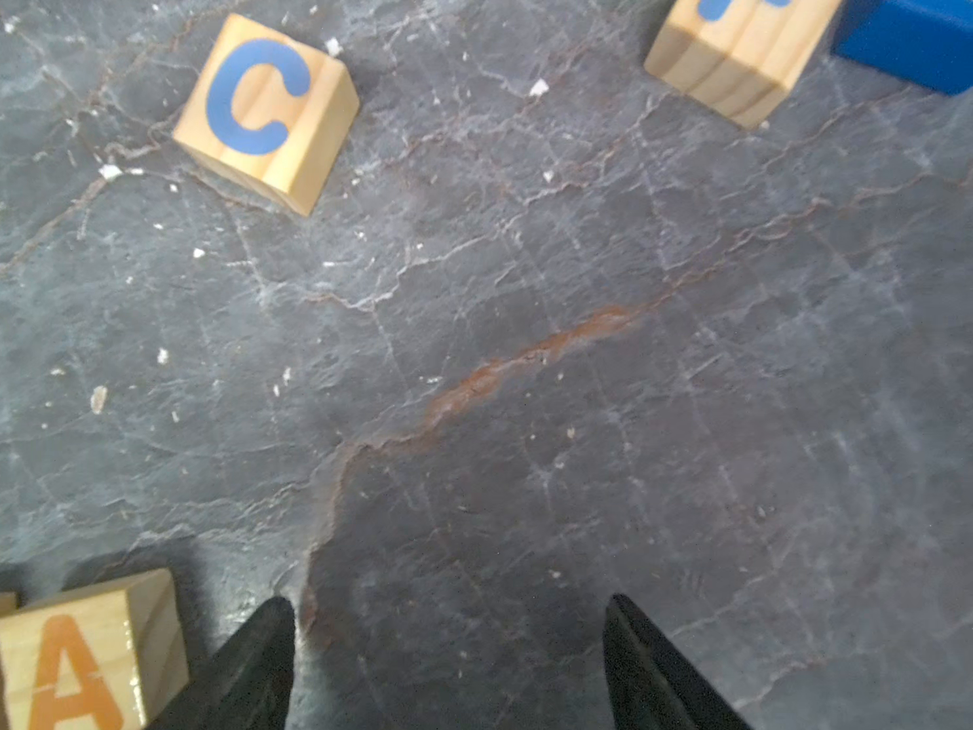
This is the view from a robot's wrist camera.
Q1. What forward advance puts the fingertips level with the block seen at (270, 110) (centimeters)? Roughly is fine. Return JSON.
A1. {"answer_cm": 5}

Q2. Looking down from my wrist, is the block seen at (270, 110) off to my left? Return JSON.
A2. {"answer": true}

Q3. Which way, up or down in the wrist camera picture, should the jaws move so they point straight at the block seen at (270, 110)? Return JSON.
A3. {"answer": "up"}

